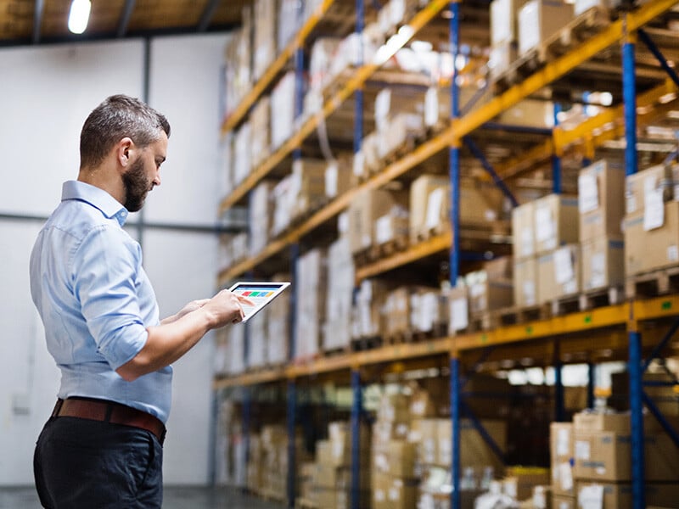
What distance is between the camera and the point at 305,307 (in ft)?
35.6

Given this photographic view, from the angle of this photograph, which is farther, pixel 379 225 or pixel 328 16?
pixel 328 16

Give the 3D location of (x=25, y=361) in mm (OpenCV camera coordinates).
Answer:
(-2942, 1004, 9445)

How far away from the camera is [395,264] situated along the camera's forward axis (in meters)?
8.66

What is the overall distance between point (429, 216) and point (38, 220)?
3651 millimetres

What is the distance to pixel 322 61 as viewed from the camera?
10.7 metres

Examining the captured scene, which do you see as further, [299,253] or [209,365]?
[209,365]

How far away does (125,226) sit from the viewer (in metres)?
11.4

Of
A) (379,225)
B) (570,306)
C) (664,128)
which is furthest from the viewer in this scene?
(379,225)

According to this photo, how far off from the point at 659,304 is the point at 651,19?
149 centimetres

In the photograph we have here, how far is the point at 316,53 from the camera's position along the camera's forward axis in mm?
10875

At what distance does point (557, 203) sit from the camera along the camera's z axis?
6191mm

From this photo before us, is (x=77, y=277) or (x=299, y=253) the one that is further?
(x=299, y=253)

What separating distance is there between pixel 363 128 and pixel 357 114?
1.45 metres

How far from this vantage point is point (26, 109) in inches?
323

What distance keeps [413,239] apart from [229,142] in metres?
7.17

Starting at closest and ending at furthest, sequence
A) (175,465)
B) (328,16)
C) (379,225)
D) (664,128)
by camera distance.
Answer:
(664,128), (379,225), (328,16), (175,465)

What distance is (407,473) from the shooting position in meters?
8.20

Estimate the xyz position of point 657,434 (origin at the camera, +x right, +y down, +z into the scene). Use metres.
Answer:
(1.74, 0.99, 5.54)

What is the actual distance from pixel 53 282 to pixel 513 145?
615 centimetres

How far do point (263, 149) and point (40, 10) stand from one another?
13.5 feet

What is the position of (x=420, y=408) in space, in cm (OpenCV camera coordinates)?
(68, 130, 852)

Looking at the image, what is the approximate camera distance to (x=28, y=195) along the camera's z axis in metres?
8.48
